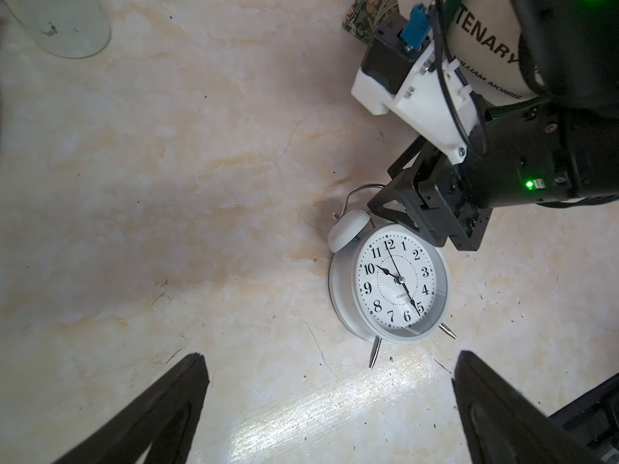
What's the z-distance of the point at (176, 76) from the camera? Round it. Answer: ~0.28 metres
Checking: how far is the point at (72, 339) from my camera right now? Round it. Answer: ~0.22 metres
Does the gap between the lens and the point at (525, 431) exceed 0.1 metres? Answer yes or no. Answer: no
